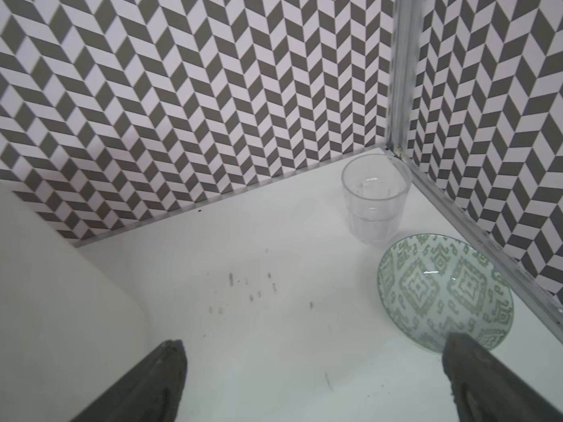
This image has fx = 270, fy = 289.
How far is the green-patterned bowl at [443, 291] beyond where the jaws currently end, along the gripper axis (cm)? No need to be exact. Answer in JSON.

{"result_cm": 16}

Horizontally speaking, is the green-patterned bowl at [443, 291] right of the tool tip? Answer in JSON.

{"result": true}

